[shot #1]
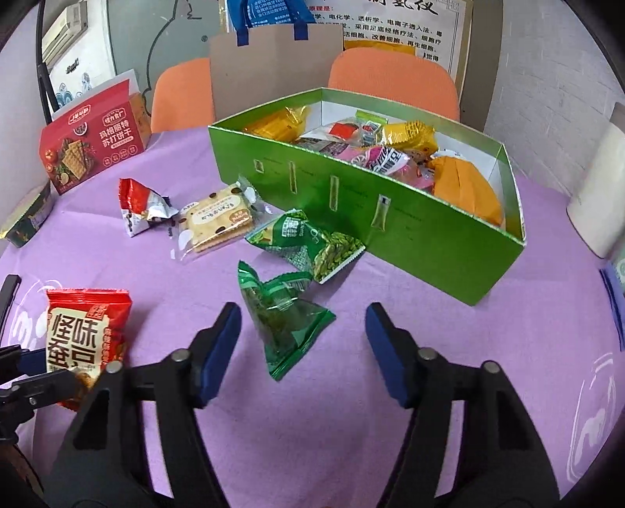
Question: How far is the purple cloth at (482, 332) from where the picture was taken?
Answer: About 13 cm

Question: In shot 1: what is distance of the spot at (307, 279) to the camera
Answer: About 14 cm

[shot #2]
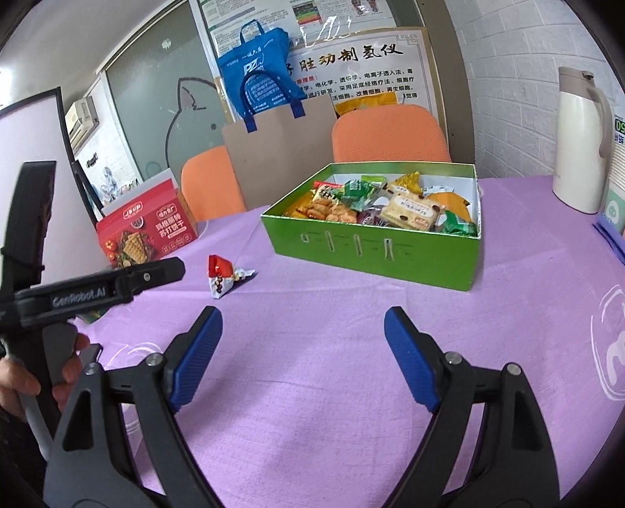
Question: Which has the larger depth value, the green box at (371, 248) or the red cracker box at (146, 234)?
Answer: The red cracker box

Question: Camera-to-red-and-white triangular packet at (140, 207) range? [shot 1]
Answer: About 18 cm

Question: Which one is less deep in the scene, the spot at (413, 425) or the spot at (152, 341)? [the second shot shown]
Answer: The spot at (413, 425)

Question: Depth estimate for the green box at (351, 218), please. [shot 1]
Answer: About 17 cm

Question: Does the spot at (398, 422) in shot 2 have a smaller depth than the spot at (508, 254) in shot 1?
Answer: No

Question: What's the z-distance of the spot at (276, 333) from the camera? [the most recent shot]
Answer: About 24 cm

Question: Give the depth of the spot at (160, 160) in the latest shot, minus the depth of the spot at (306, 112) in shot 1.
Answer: 100 cm

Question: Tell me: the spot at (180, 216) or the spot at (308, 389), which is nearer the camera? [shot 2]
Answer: The spot at (308, 389)

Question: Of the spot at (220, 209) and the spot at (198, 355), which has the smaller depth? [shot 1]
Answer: The spot at (198, 355)

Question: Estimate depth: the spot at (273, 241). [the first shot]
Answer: About 16 cm

